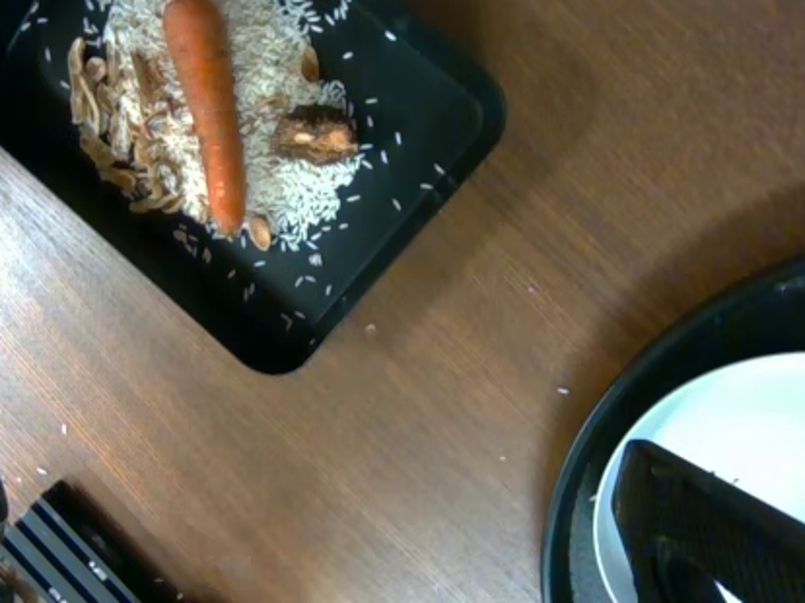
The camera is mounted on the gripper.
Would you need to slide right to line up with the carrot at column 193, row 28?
no

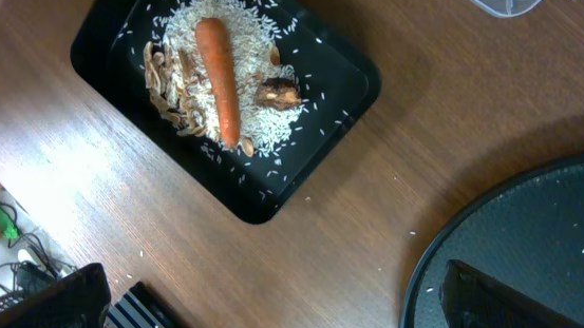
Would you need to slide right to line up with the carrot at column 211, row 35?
no

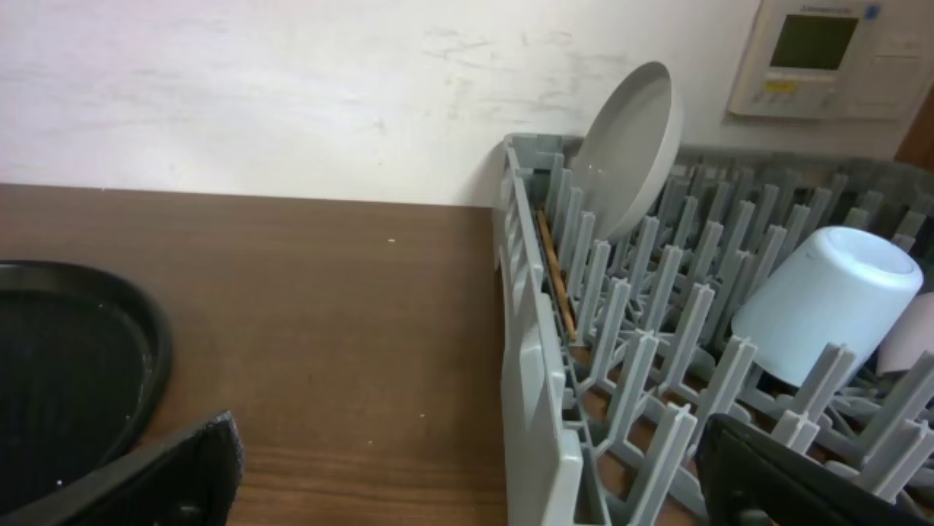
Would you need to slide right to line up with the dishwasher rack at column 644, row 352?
yes

